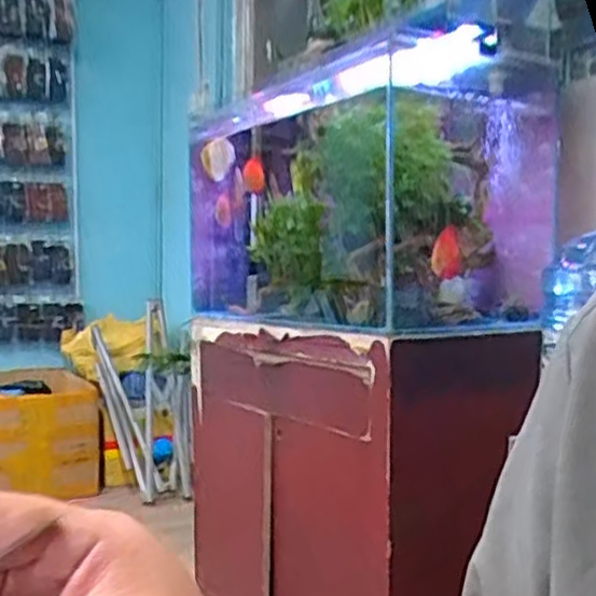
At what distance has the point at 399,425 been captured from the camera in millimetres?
1258

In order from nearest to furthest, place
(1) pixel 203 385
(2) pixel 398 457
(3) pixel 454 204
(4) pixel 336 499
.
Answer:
(2) pixel 398 457 < (3) pixel 454 204 < (4) pixel 336 499 < (1) pixel 203 385

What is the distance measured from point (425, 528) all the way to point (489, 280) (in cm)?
52.4

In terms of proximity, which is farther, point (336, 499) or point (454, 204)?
point (336, 499)

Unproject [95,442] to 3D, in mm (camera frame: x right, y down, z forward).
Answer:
(-718, 512, 2756)

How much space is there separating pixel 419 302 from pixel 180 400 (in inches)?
65.46

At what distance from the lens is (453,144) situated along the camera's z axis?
140.1 centimetres

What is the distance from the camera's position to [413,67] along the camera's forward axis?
1.264m

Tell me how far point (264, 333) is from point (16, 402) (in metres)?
1.501

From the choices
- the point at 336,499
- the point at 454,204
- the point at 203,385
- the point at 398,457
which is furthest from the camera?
the point at 203,385

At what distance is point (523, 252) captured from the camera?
146.0 centimetres

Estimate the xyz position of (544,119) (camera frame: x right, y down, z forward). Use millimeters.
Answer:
(452, -327, 1453)

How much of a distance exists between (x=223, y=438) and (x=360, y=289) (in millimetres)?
575

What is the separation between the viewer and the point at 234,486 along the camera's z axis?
1.832 metres

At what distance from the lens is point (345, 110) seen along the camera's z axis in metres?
1.379

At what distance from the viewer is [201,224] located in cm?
186.1

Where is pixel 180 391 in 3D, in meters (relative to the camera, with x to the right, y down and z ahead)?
(-0.428, 0.342, 2.842)

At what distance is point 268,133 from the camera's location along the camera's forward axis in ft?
5.298

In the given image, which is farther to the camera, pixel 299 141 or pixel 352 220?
pixel 299 141

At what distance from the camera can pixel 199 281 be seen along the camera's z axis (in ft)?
6.185

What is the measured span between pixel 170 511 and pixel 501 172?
1.677m

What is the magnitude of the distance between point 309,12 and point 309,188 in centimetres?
84.2
